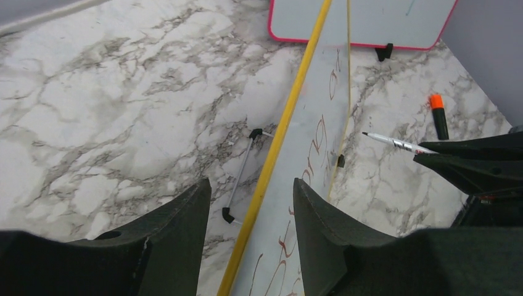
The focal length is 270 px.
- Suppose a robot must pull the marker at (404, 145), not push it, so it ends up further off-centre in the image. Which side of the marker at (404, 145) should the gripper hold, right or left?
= right
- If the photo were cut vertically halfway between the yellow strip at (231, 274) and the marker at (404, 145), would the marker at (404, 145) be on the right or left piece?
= right
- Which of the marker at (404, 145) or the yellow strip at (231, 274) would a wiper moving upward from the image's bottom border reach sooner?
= the yellow strip
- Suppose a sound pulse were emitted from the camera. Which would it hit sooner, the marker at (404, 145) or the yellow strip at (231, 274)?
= the yellow strip
